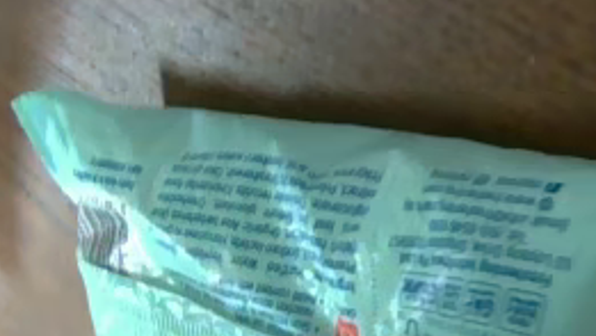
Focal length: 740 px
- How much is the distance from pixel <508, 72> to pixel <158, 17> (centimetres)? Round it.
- The distance is about 7 centimeters.
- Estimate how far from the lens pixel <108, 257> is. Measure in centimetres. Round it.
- 15 centimeters.
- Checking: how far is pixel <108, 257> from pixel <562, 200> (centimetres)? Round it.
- Roughly 9 centimeters.
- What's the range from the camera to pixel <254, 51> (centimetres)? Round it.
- About 13 centimeters from the camera.
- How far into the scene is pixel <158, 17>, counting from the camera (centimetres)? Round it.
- Estimated at 15 centimeters.
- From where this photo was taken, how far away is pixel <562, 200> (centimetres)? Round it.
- It's roughly 9 centimeters from the lens.
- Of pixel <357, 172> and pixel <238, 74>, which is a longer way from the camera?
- Pixel <238, 74> is more distant.
